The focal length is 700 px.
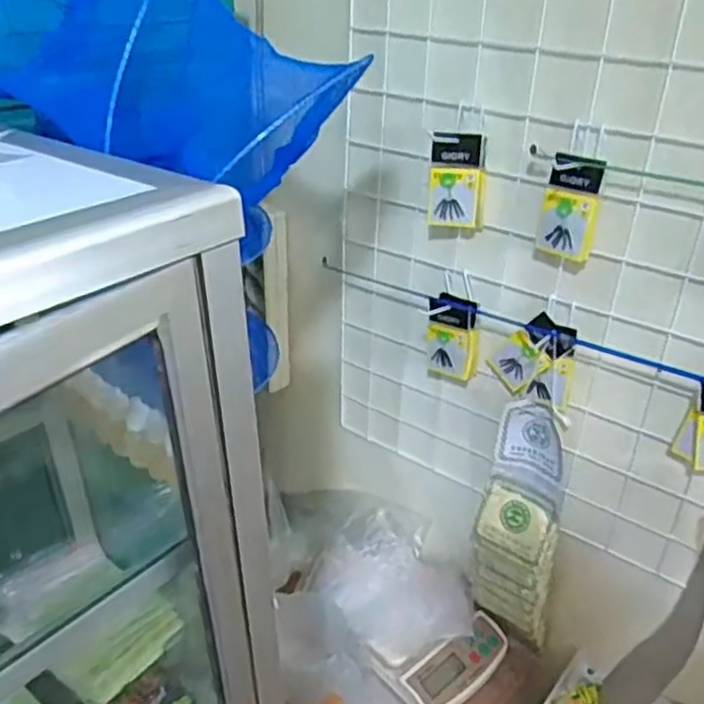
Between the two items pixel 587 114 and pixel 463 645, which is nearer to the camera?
pixel 587 114

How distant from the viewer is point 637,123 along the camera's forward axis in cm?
61.1

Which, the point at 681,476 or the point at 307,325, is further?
the point at 307,325

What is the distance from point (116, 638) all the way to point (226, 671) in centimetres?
14.4

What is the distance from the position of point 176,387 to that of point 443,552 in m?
0.70

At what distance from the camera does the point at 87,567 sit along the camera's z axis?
70.9 centimetres

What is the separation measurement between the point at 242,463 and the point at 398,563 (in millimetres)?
551

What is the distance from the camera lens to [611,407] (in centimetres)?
73.7

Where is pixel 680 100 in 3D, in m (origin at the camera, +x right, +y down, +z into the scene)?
(0.274, -0.209, 0.585)

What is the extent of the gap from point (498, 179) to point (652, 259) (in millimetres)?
168

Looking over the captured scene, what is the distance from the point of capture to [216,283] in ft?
1.28

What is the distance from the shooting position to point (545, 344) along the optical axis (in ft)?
2.40

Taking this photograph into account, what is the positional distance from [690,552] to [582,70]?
1.625 ft

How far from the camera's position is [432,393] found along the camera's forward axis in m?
0.88

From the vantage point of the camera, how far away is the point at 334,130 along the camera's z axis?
0.81 meters

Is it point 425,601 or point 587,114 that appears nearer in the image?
point 587,114

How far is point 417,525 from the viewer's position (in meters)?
0.99

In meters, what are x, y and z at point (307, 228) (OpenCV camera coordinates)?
(-0.056, -0.155, 0.882)

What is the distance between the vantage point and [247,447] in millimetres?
453

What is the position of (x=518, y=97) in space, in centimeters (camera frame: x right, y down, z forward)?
(15.7, -23.9, 66.0)

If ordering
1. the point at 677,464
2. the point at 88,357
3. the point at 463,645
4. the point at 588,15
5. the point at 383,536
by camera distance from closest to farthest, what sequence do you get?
the point at 88,357, the point at 588,15, the point at 677,464, the point at 463,645, the point at 383,536

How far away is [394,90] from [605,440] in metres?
0.43

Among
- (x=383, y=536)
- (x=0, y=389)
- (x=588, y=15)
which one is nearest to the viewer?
(x=0, y=389)
